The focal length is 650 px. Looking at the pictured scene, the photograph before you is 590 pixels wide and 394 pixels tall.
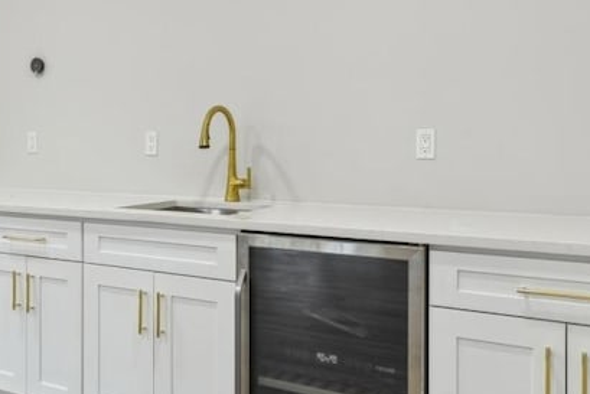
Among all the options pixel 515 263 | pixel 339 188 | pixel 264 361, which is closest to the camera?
pixel 515 263

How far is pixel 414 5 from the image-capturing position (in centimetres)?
243

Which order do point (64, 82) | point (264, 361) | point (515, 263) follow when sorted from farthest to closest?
point (64, 82) → point (264, 361) → point (515, 263)

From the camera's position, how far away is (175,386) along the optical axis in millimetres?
2262

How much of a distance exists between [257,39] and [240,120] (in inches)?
13.6

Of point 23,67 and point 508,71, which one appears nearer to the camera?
point 508,71

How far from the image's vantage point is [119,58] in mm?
3008

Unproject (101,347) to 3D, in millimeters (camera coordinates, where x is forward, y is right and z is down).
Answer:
(2394, -713, 552)

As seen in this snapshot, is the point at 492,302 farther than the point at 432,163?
No

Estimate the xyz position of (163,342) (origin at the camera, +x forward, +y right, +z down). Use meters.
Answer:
(2.27, -0.46, 0.50)

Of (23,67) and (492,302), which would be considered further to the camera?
(23,67)

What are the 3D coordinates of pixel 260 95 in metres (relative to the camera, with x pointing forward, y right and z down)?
(2.70, -0.15, -0.42)

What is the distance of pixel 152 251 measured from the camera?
229cm

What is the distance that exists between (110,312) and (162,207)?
510 millimetres

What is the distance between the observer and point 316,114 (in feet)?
8.60

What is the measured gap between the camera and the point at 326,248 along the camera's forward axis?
199cm

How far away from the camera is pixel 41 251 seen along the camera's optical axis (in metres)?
2.50

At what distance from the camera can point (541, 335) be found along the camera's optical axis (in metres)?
1.77

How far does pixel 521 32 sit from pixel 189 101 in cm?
137

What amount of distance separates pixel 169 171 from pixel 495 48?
4.78ft

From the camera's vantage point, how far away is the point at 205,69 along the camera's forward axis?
9.20 ft

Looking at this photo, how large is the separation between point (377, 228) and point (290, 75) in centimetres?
95

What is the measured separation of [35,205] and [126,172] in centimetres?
57
